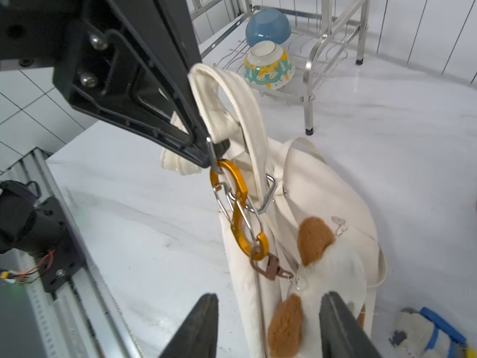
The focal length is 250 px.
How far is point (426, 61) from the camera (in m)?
0.548
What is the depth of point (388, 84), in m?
0.527
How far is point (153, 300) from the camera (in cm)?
38.1
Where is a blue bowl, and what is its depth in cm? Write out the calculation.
Pixel: (268, 25)
Edge pixels: (245, 29), (289, 25)
Size in the image = sqrt((289 - 245)^2 + (29 - 25)^2) = 44 px
True size: about 10.7 cm
Depth = focal length * true size / size in the image = 250 * 10.7 / 44 = 60.8 cm
